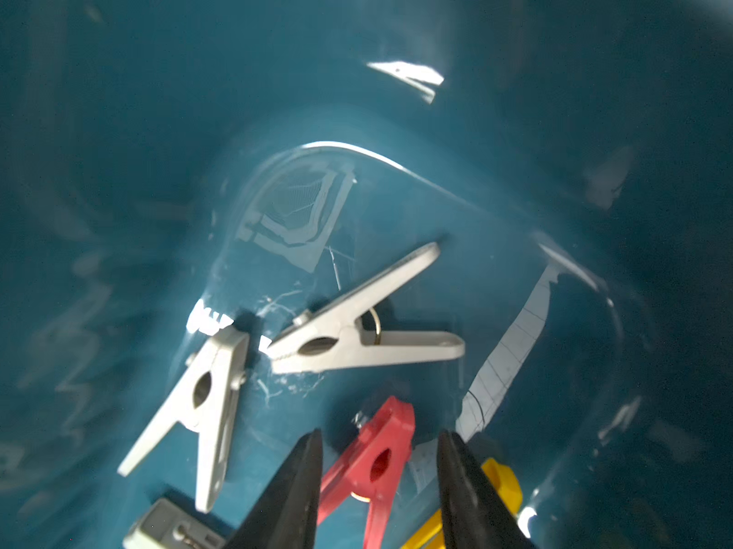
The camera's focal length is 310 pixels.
1. Along the viewing direction, how far away is the spot at <539, 386>? Measure in millimeters.
approx. 97 mm
2. Let me know the depth of the spot at <325, 310>. Measure in millimeters.
approx. 89 mm
3. From the viewpoint of this shot, is the spot at <426, 444> under 80 mm away? Reply YES or NO.
NO
4. Please estimate how far the spot at <144, 137> lies from the spot at <287, 264>. Measure in millimeters.
approx. 43 mm
5. how far away is the spot at <282, 99> from the camera in this shot
Measure in millimeters.
approx. 79 mm
